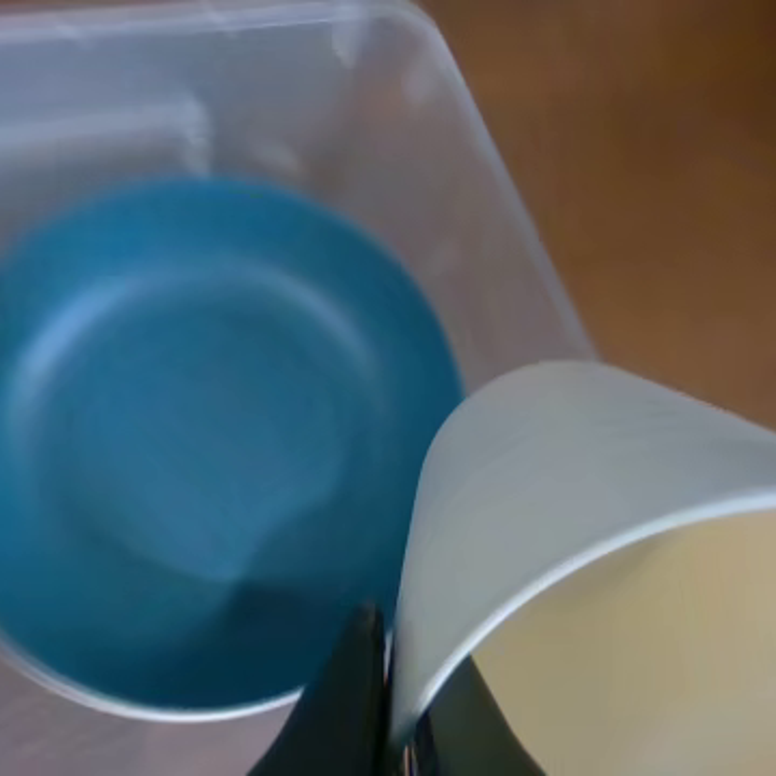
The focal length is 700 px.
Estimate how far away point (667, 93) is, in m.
0.53
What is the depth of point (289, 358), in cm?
32.7
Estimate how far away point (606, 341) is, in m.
0.43
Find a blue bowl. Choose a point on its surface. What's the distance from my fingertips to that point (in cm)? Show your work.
Where the fingertips would meet: pixel (396, 637), depth ≈ 9.5 cm
Blue bowl: pixel (192, 397), depth ≈ 31.0 cm
Ahead = object depth - fingertip depth = 31.0 - 9.5 = 21.5 cm
Right of the fingertips ≈ -9.2 cm
Down from the fingertips ≈ -3.0 cm
Straight-line distance = √(ahead² + right² + down²) = √(21.5² + (-9.2)² + (-3.0)²) = 23.6 cm
